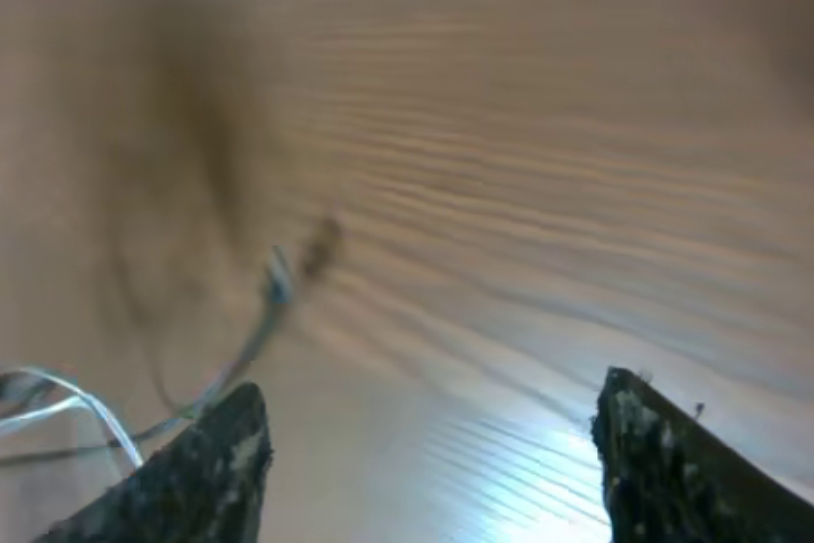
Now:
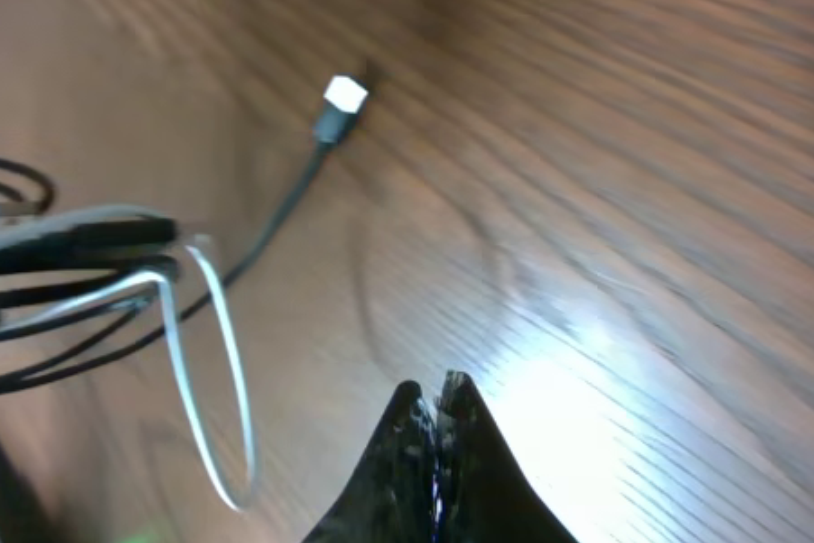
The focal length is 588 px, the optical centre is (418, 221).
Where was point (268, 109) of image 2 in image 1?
[134, 251]
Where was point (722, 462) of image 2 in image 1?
[398, 392]
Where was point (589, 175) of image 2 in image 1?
[301, 236]
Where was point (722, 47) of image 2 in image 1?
[341, 145]
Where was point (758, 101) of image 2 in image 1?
[362, 169]
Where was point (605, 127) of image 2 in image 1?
[302, 205]
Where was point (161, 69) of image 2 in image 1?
[68, 245]
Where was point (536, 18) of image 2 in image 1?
[260, 153]
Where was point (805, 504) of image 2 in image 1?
[438, 400]
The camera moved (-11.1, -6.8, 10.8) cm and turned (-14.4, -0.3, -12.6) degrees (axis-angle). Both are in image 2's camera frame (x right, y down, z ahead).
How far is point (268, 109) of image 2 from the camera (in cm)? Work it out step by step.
In image 1: (134, 251)
Lens distortion: small
Without the rotation = (134, 251) rotated by (14.4, 0.3, 12.6) degrees = (145, 38)
Disparity in x = 145 - 268 = -123 px
Pixels from centre = 145 - 418 = -273 px
Depth = (focal length × move right - pixels from centre × move ahead) / disparity = (588 × (-11.1) - (-273) × 10.8) / (-123) = (-6526.8 - (-2948.4)) / (-123) = -3578.4 / (-123) = 29.1 cm
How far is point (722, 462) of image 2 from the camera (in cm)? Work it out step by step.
In image 1: (398, 392)
Lens distortion: small
Without the rotation = (398, 392) rotated by (14.4, 0.3, 12.6) degrees = (382, 233)
Disparity in x = 382 - 722 = -340 px
Pixels from centre = 382 - 418 = -36 px
Depth = (focal length × move right - pixels from centre × move ahead) / disparity = (588 × (-11.1) - (-36) × 10.8) / (-340) = (-6526.8 - (-388.8)) / (-340) = -6138 / (-340) = 18.1 cm
